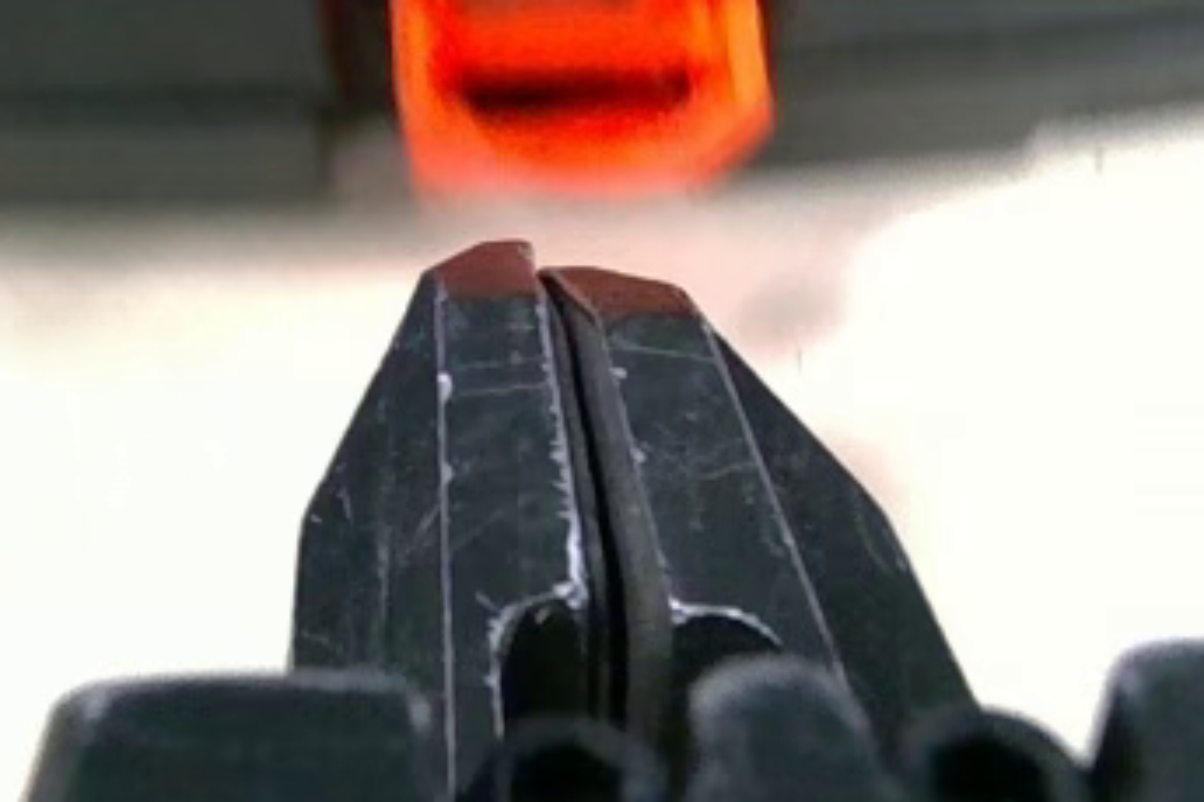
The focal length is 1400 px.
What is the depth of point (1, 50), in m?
0.119
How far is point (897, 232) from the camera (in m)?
0.159
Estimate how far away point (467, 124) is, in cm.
11.5
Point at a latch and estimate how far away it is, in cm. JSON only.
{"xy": [582, 61], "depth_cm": 11.5}
